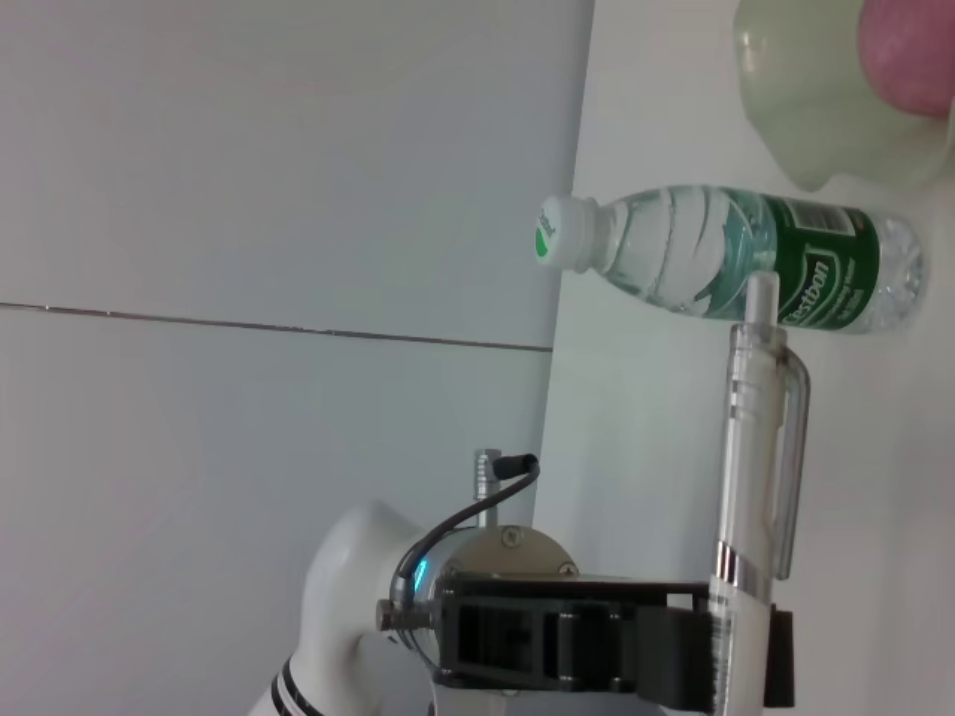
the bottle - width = 2in
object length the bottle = 7in
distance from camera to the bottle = 15in
